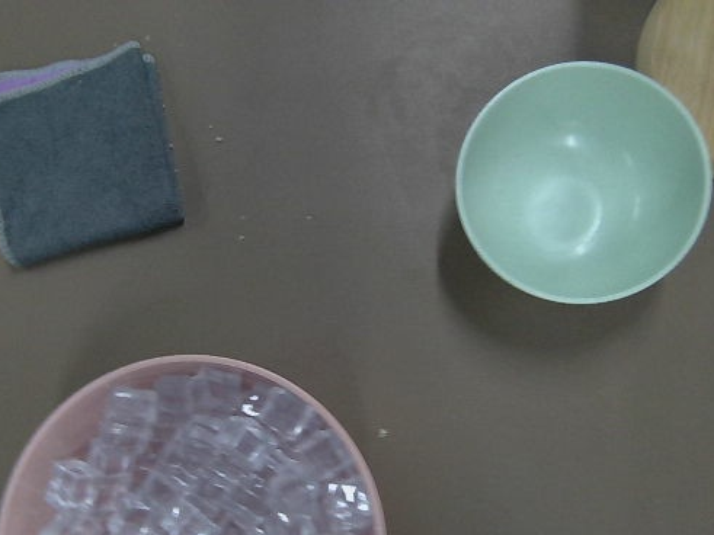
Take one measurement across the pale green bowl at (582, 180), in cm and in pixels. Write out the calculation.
Actual span ≈ 13.3 cm
Edges: (457, 183), (710, 183)
Apparent span = 710 − 457 = 253 px
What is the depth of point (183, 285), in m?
0.442
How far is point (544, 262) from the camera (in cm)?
40.8
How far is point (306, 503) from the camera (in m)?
0.356
